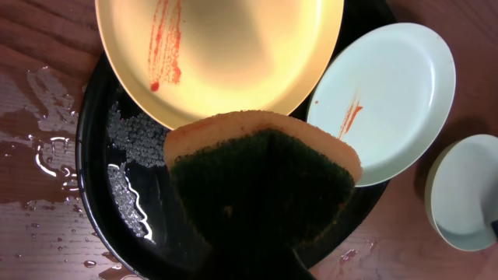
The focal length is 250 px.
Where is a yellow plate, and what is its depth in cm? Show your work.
Position in the image: (210, 57)
Opposite edges: (111, 64), (326, 64)
Apparent size = 326 - 111 = 215 px
Physical size ≈ 17.0 cm
Distance from the camera = focal length * physical size / apparent size = 250 * 17.0 / 215 = 19.8 cm
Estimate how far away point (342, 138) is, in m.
0.296
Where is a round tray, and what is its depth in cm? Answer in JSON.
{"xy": [145, 232], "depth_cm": 24.2}
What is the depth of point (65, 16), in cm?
16.9
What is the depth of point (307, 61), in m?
0.226
